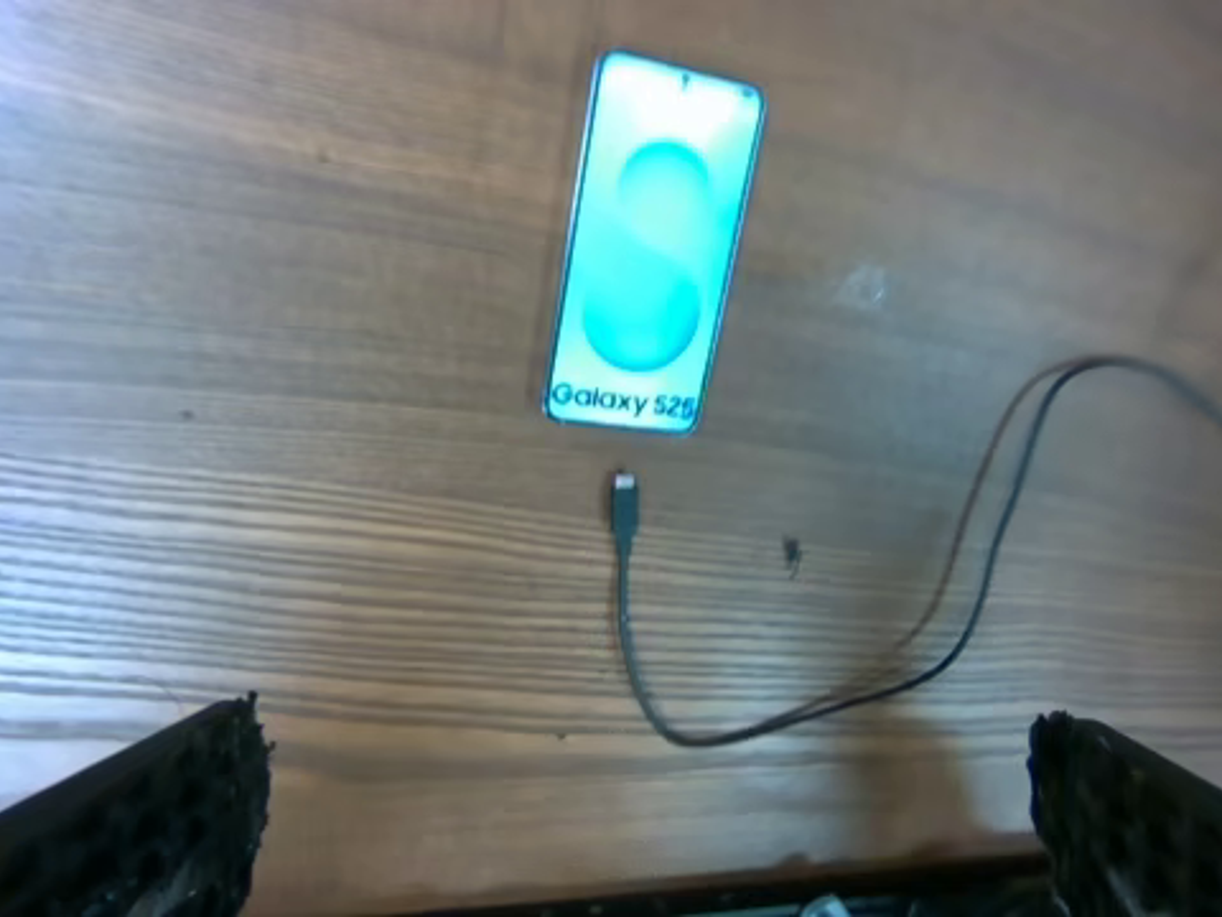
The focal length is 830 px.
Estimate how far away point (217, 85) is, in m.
0.278
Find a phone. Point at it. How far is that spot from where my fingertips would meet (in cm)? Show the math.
Where the fingertips would meet: pixel (660, 752), depth ≈ 9.5 cm
Phone: pixel (675, 118), depth ≈ 32.0 cm
Ahead = object depth − fingertip depth = 32.0 − 9.5 = 22.5 cm
Right of the fingertips ≈ 0.4 cm
Down from the fingertips ≈ -16.6 cm
Total distance = √(ahead² + right² + down²) = √(22.5² + 0.4² + (-16.6)²) = 28.0 cm
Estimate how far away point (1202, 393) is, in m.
0.470
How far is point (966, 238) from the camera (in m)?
0.387
